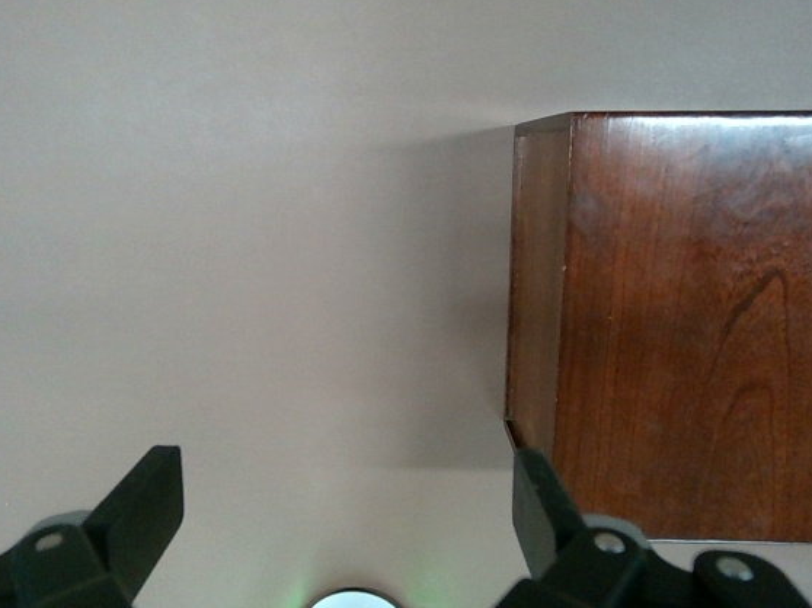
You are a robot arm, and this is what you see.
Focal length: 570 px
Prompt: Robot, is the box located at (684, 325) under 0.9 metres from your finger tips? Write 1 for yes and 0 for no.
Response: 1

